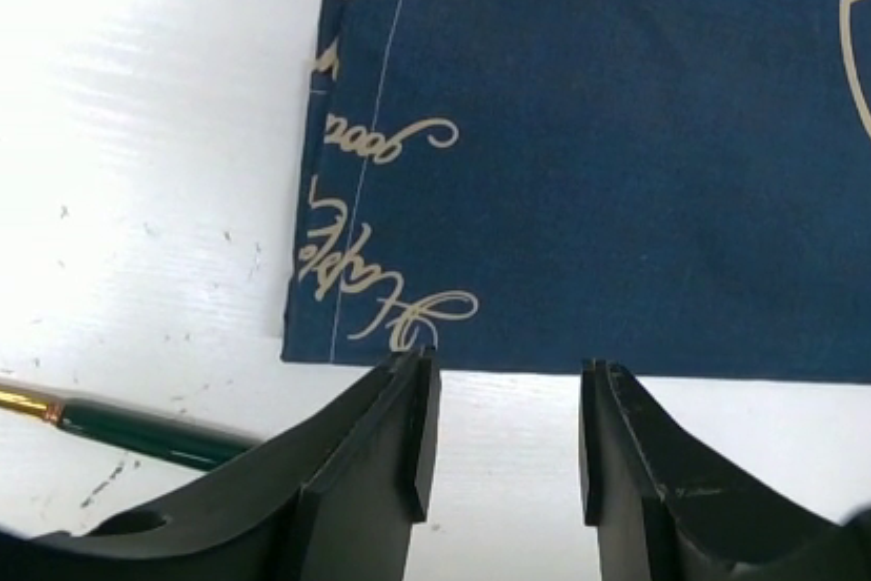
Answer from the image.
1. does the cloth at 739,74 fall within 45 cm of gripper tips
yes
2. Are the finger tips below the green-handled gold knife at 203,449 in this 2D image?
no
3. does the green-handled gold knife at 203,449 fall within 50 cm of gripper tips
yes
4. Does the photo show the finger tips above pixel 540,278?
no
